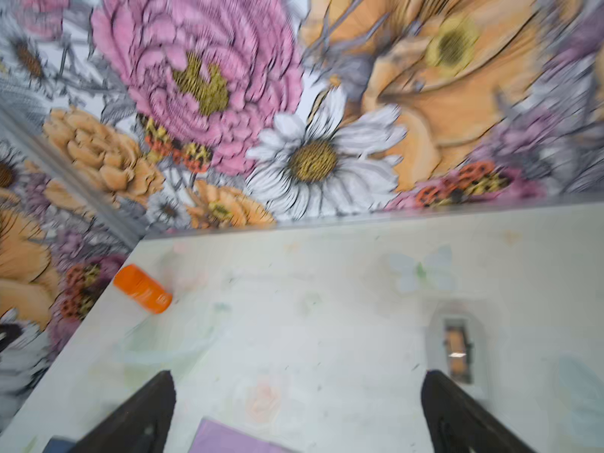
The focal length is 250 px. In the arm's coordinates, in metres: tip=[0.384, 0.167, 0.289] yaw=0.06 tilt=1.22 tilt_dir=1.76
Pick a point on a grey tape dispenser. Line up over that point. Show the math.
Grey tape dispenser: pixel (456, 344)
Going straight down, the gripper lands at: (378, 451)
Offset right in the image ≈ 0.111 m
Offset up in the image ≈ 0.082 m
Image right, in the arm's axes = (cos(yaw), sin(yaw)) = (cos(0.06), sin(0.06)) = (0.998, 0.060)
Image up, in the arm's axes = (-sin(yaw), cos(yaw)) = (-0.060, 0.998)
Move = offset right * image right + offset up * image up = 0.111 * (0.998, 0.060) + 0.082 * (-0.060, 0.998) = (0.106, 0.088) m
New position = tip + move = (0.384, 0.167) + (0.106, 0.088) = (0.490, 0.255) m
Length of the move = sqrt(0.106^2 + 0.088^2) = 0.138 m
Lined up already (within 0.02 m)? 0.138 >= 0.02, so no
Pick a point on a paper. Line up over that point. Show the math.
Paper: pixel (233, 437)
Going straight down, the gripper lands at: (378, 451)
Offset right in the image ≈ -0.196 m
Offset up in the image ≈ 0.022 m
Image right, in the arm's axes = (cos(yaw), sin(yaw)) = (cos(0.06), sin(0.06)) = (0.998, 0.060)
Image up, in the arm's axes = (-sin(yaw), cos(yaw)) = (-0.060, 0.998)
Move = offset right * image right + offset up * image up = -0.196 * (0.998, 0.060) + 0.022 * (-0.060, 0.998) = (-0.197, 0.010) m
New position = tip + move = (0.384, 0.167) + (-0.197, 0.010) = (0.187, 0.177) m
Length of the move = sqrt((-0.197)^2 + 0.010^2) = 0.197 m
Lined up already (within 0.02 m)? 0.197 >= 0.02, so no
